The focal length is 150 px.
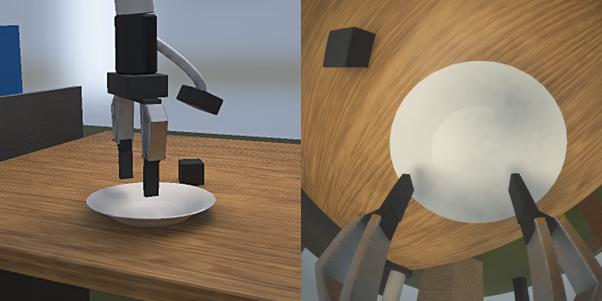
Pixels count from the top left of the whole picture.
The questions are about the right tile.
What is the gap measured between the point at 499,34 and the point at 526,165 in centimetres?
13.5

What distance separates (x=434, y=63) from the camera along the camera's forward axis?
0.121 m

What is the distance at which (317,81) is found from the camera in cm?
13.7

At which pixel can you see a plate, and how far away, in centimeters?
(477, 139), 14.3 centimeters

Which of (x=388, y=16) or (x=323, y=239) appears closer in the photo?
(x=388, y=16)

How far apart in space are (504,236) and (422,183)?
0.170 metres

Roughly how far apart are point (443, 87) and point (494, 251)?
6.251ft

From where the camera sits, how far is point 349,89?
0.457ft

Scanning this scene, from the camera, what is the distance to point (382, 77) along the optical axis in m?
0.131

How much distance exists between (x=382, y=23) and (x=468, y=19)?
8.8cm

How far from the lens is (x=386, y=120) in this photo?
0.151 metres

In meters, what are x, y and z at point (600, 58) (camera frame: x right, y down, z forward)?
(0.162, -0.105, 0.083)

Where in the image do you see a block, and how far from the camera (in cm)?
(349, 48), 8.7 cm

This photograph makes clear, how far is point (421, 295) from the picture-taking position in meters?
1.200

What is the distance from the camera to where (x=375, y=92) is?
13.8 centimetres

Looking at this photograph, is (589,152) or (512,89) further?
(589,152)

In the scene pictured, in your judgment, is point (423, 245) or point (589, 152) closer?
point (589, 152)

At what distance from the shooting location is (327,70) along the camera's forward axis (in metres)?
0.130

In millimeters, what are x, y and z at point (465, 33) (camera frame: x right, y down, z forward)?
(9, -104, 105)
